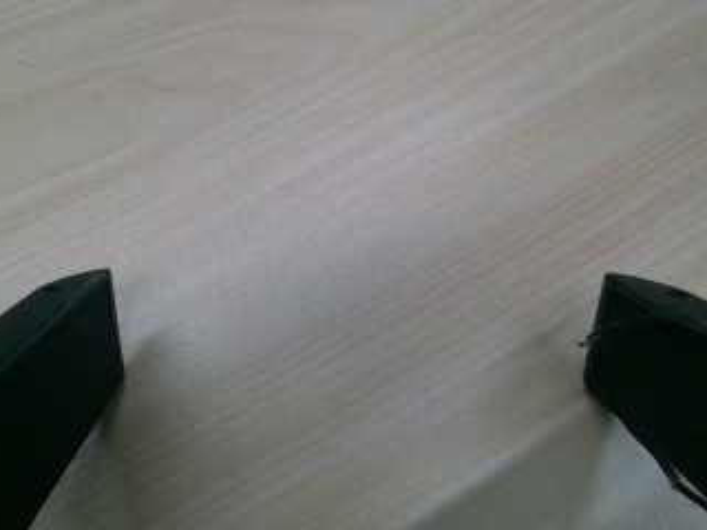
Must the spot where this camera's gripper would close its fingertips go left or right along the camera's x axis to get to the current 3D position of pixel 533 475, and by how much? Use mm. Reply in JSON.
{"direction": "right", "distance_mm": 33}

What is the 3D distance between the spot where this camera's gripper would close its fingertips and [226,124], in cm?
5.5

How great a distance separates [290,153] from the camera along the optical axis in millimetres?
120

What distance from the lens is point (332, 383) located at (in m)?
0.094

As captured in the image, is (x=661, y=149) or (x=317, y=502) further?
(x=661, y=149)

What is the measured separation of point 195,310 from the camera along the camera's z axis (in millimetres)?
99

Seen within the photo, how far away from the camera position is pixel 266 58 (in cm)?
13.5

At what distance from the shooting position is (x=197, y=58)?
0.133 meters

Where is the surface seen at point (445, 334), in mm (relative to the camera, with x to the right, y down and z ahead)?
(18, 14, 100)

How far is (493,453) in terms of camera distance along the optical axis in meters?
0.091

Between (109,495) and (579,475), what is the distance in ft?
0.276

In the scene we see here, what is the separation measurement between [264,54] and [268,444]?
4.18 inches

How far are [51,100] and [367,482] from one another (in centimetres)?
12.5

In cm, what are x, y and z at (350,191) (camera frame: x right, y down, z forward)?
(-0.1, -1.8, 11.6)

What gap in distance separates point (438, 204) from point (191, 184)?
60mm

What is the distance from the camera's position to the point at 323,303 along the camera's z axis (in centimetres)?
10.2

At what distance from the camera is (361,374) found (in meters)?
0.095

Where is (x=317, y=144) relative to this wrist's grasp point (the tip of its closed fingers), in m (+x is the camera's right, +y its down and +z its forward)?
(-0.009, -0.037, 0.009)

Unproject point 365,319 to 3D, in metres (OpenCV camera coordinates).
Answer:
(0.002, 0.011, 0.100)

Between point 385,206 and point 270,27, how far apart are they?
0.234 feet

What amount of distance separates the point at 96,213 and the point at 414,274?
0.247 feet

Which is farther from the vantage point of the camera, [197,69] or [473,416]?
[197,69]

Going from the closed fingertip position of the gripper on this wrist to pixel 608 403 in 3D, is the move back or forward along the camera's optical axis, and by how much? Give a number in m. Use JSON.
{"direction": "back", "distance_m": 0.026}

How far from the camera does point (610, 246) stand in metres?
0.114
